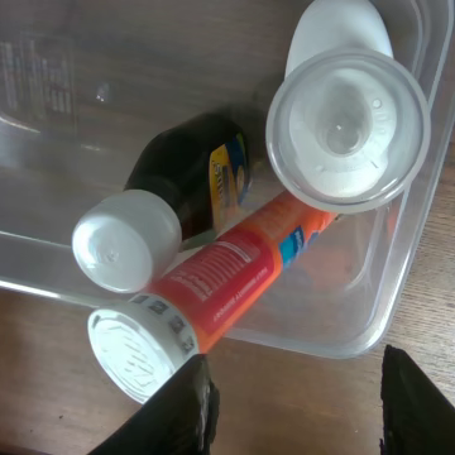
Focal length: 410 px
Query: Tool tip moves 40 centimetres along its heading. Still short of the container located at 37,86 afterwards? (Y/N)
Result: N
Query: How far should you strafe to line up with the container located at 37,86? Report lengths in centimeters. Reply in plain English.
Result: The left/right displacement of the container located at 37,86 relative to the tool tip is 14.0 centimetres to the left.
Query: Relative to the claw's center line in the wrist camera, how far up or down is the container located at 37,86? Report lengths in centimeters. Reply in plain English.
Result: For the arm to point straight at the container located at 37,86, its up/down shift in the gripper's own frame is 4.7 centimetres up.
